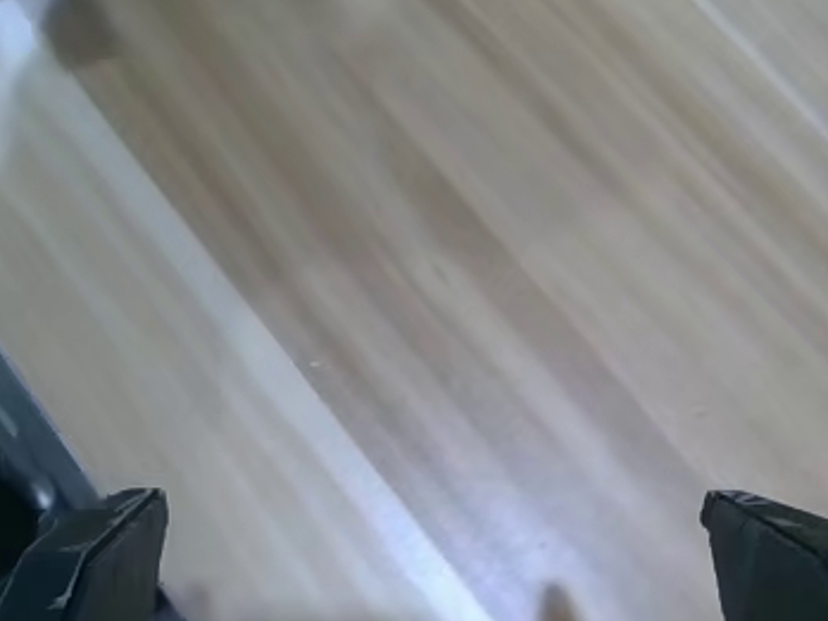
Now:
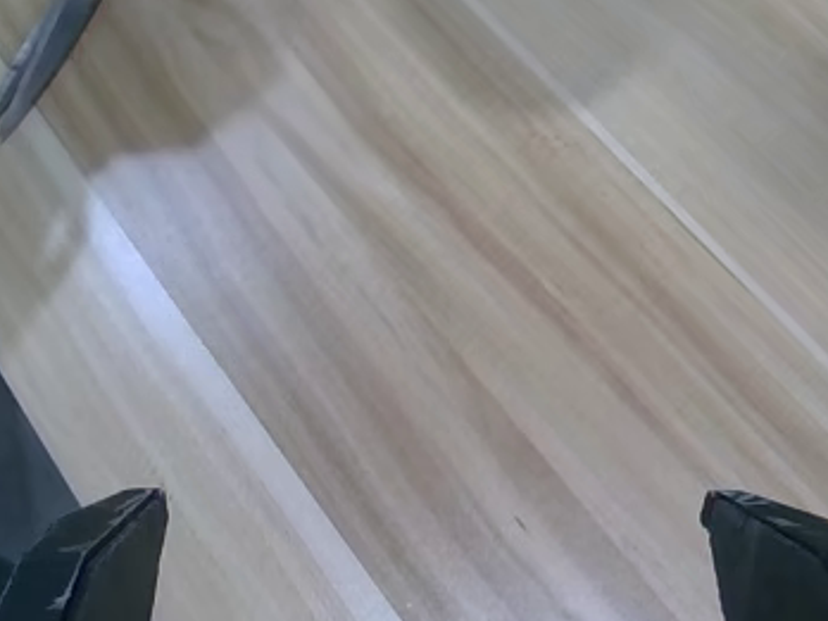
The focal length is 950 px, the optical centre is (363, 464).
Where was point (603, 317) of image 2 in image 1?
[537, 41]
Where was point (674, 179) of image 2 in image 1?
out of view
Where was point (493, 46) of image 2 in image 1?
out of view
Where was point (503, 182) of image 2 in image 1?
out of view
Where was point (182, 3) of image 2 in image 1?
out of view
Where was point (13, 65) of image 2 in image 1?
out of view
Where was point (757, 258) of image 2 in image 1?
out of view
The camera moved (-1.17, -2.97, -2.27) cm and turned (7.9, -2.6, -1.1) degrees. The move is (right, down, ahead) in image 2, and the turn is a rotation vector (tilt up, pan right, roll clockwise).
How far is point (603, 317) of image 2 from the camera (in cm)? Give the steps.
Same point in image 1: (537, 41)
Lens distortion: small
Corrected for the turn = (537, 41) rotated by (-7.9, 2.6, 1.1) degrees = (579, 190)
Parallax in y = 190 − 317 = -127 px
Pixels from centre = 190 − 464 = -274 px
Depth = (focal length × move down − pixels from centre × move ahead) / parallax = (950 × (-2.97) − (-274) × (-2.27)) / (-127) = (-2821.5 − 621.98) / (-127) = -3443.48 / (-127) = 27.1 cm
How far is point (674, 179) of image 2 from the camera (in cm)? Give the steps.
Same point in image 1: out of view, so can't triangulate
Estimated depth ≈ 28.3 cm
